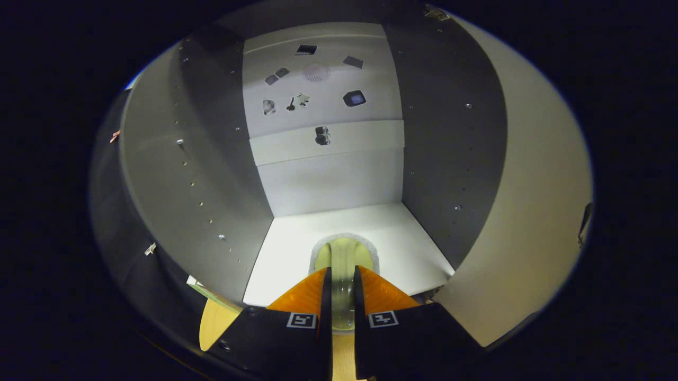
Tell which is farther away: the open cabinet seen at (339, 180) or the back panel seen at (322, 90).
The open cabinet.

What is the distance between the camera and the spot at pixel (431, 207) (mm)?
290mm.

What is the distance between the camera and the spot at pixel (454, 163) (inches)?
8.1in.

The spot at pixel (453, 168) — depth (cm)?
21.1cm.

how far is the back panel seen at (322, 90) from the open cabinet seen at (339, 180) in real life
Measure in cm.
23.3cm.

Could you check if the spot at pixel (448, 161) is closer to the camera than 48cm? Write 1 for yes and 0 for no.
1

